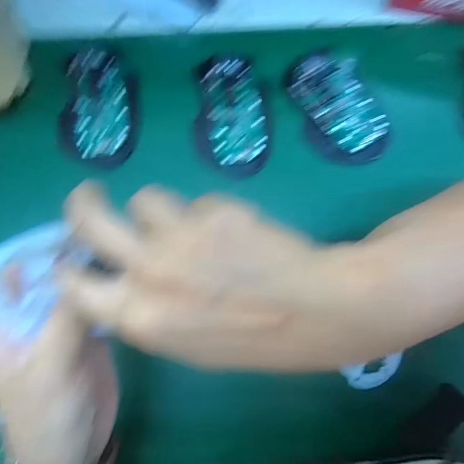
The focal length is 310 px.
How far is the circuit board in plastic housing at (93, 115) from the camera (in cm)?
29.2
